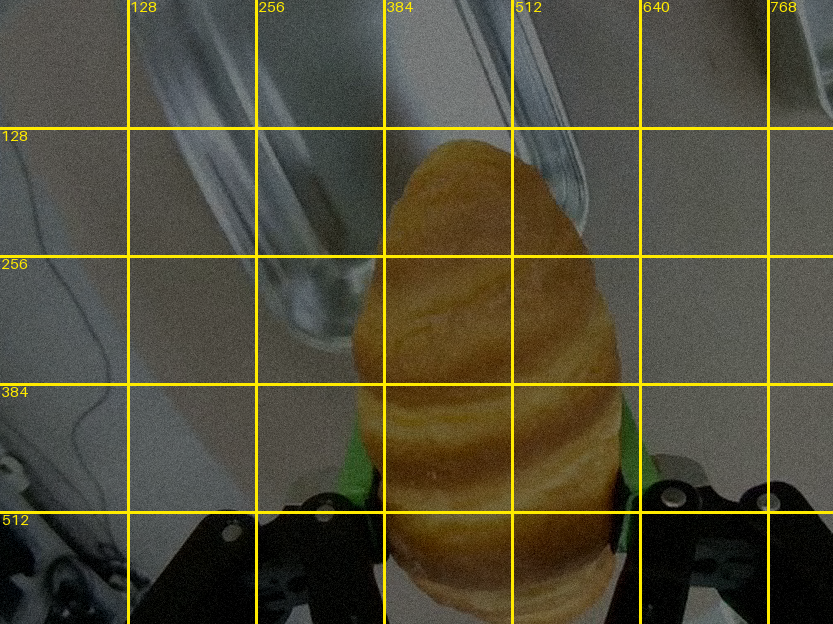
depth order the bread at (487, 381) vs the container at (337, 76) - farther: container
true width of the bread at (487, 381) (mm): 51
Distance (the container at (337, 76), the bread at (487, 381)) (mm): 182
